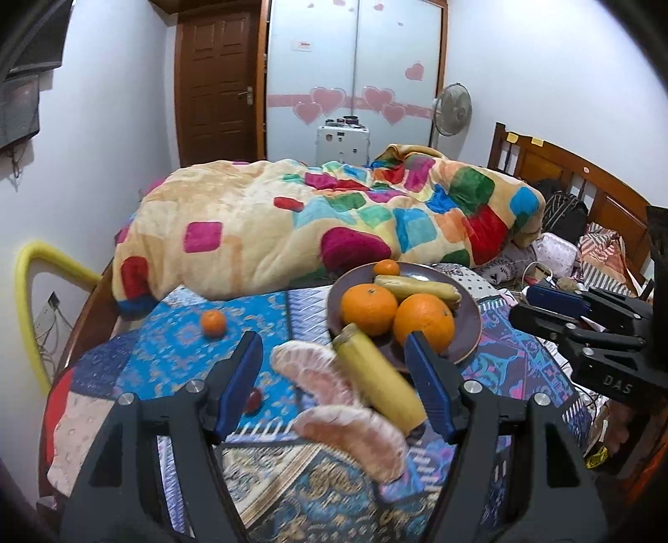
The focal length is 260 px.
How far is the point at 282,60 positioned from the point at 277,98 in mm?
332

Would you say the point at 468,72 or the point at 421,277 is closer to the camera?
the point at 421,277

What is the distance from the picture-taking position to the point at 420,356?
9.3 centimetres

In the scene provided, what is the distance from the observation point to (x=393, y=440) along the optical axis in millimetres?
163

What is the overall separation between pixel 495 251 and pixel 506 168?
3.773 feet

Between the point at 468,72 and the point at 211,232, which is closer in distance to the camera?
the point at 211,232

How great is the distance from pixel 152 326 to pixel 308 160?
6.337ft

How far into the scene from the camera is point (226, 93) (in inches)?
74.55

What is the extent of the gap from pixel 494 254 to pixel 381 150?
1.683m

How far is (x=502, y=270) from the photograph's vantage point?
0.655 meters

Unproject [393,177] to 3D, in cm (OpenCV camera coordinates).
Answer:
(25.5, -40.2, 105.4)

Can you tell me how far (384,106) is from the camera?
1784 mm

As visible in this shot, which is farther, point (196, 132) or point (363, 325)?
point (196, 132)

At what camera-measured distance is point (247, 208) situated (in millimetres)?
589

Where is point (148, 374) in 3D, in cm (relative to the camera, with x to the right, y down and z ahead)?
(-21.3, 12.0, 21.6)

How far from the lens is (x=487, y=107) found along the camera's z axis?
4.347ft

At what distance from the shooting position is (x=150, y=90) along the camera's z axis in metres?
1.381

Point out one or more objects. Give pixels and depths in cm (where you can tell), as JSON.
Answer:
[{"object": "dark brown plate", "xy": [470, 330], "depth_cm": 27.1}, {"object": "patterned cloth", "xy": [175, 359], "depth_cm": 24.2}, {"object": "colourful quilt", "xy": [317, 222], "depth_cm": 51.8}, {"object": "small mandarin", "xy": [213, 323], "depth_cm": 27.0}, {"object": "yellow padded rail", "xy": [21, 292]}, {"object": "dark red fruit", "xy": [253, 400]}]
